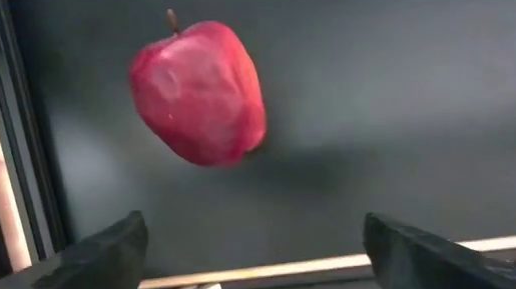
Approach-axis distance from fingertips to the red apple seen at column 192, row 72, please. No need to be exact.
0.07 meters.
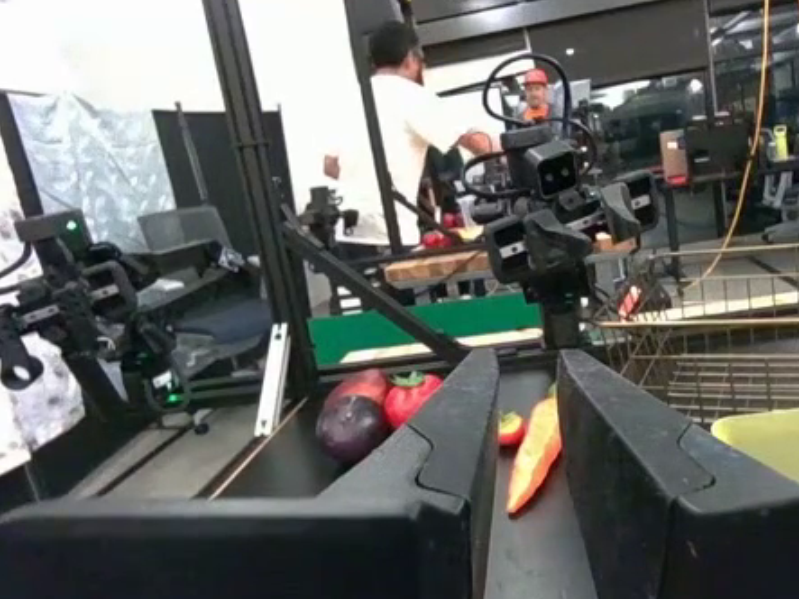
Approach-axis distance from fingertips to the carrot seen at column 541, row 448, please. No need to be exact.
0.33 meters.
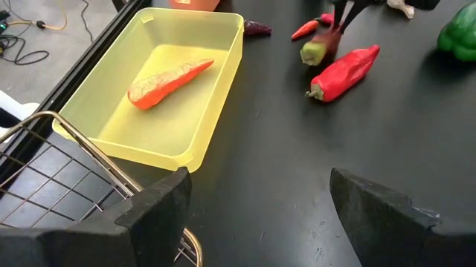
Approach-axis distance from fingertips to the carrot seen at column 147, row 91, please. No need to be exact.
0.26 meters.
